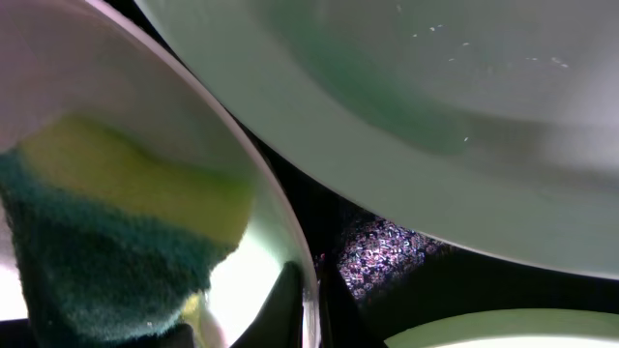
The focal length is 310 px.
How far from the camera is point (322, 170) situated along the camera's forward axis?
7.7 centimetres

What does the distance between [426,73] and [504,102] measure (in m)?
0.020

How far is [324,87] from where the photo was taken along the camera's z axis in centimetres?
7.6

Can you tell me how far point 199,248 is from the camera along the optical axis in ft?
0.252

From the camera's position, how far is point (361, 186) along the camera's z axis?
0.260 ft

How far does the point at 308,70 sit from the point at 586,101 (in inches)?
2.45

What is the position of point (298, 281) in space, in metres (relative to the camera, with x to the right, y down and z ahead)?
(-0.002, 0.029, 0.084)

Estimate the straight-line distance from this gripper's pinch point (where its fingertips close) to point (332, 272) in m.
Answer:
0.014

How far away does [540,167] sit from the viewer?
0.252 ft

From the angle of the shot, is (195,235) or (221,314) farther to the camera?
(221,314)

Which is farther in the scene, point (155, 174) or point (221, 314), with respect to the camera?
point (221, 314)

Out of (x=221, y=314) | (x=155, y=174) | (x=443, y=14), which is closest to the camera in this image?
(x=443, y=14)

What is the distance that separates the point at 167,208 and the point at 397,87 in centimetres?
6.4

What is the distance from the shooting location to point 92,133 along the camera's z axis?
87mm

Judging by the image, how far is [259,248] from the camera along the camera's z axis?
9.5cm

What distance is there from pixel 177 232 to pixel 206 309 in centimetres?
5.0

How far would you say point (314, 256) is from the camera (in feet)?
0.321

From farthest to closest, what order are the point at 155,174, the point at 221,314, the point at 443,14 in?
the point at 221,314, the point at 155,174, the point at 443,14

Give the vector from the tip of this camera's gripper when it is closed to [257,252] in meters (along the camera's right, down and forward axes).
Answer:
(-0.015, -0.010, 0.001)

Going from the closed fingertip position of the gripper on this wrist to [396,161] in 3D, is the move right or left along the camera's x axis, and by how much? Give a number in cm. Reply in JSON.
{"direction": "right", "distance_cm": 2.3}

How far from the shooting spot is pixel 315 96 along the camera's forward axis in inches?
3.01

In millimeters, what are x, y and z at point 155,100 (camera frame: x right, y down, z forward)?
(-39, -19, 81)

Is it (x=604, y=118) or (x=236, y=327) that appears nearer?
(x=604, y=118)

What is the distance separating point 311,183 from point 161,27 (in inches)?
2.02

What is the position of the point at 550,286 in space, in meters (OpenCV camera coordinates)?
(0.072, 0.034, 0.091)
